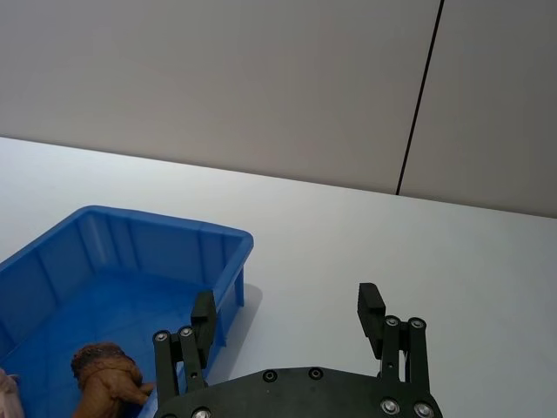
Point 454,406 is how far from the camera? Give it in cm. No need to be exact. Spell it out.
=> twenty-six centimetres
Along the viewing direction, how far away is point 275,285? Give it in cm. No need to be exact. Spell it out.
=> thirty-six centimetres
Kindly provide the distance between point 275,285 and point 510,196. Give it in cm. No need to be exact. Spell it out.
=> thirty-seven centimetres
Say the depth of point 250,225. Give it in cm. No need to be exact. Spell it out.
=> forty-five centimetres
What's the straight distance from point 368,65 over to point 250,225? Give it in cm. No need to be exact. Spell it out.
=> twenty-six centimetres
